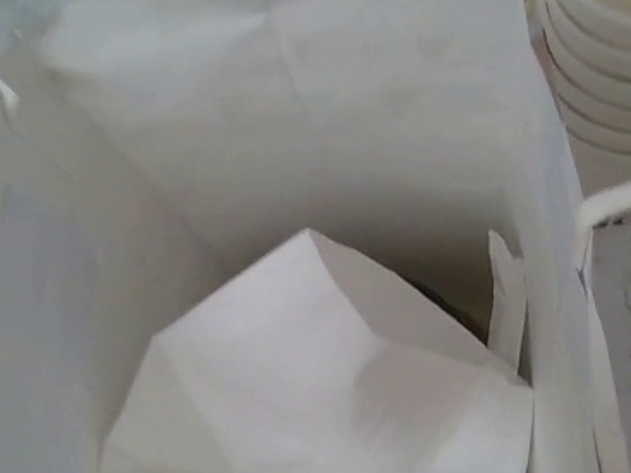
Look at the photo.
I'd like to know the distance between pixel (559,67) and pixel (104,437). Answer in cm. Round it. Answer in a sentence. In the real scene, pixel (559,67) and pixel (104,437) are separated by 21 centimeters, point to point.
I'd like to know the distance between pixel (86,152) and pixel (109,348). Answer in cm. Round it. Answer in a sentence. In the real scene, pixel (86,152) and pixel (109,348) are separated by 6 centimeters, point to point.
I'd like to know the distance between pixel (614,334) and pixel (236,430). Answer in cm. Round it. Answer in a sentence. In the real scene, pixel (614,334) and pixel (236,430) are separated by 25 centimeters, point to point.
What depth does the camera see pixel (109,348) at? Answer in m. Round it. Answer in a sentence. Along the camera's viewing axis, pixel (109,348) is 0.19 meters out.
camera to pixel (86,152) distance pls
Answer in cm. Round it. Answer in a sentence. The range from the camera to pixel (86,152) is 19 centimeters.
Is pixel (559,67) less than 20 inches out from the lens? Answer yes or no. yes
